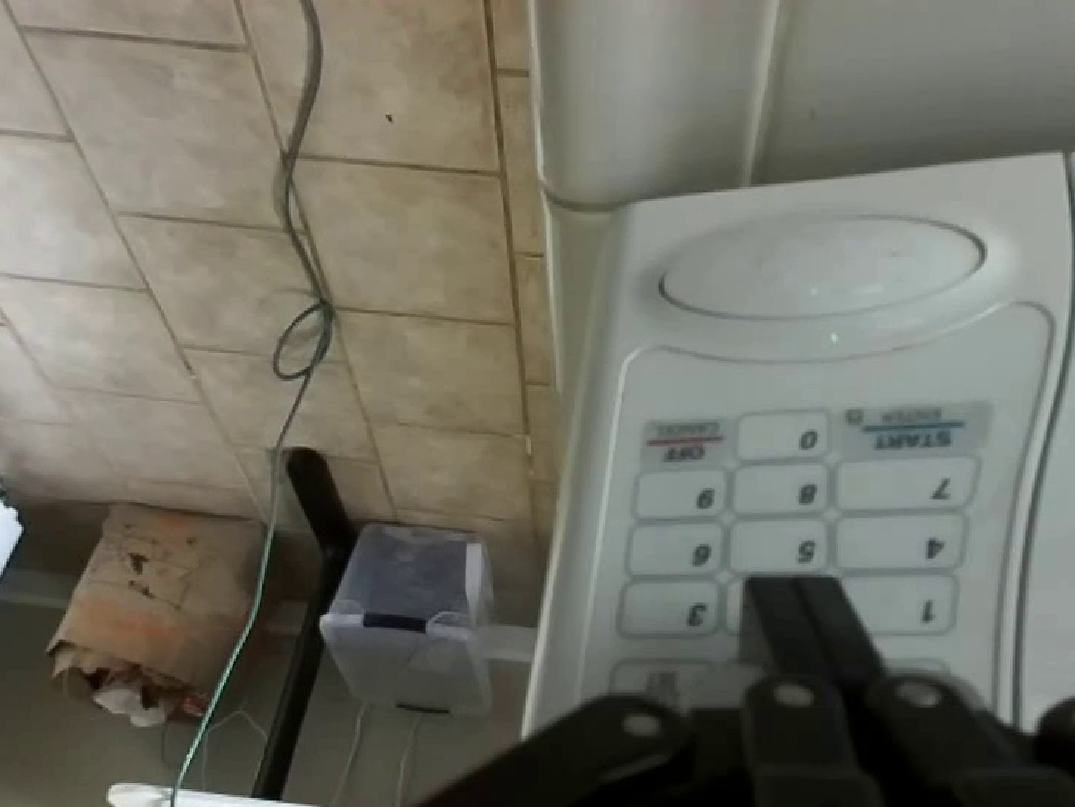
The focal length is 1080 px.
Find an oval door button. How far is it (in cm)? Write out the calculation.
Location: (820, 267)
Endpoints: (662, 271), (980, 262)
Apparent size = √((980 − 662)² + (271 − 262)²) = 318 px
True size ≈ 6.4 cm
Depth = focal length × true size / apparent size = 1080 × 6.4 / 318 = 21.7 cm
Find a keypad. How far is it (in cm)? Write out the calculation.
Location: (777, 548)
Endpoints: (632, 504), (965, 536)
Apparent size = √((965 − 632)² + (536 − 504)²) = 335 px
True size ≈ 6.0 cm
Depth = focal length × true size / apparent size = 1080 × 6.0 / 335 = 19.3 cm
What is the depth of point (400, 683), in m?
2.497
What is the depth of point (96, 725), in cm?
253.3
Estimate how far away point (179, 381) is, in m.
2.039
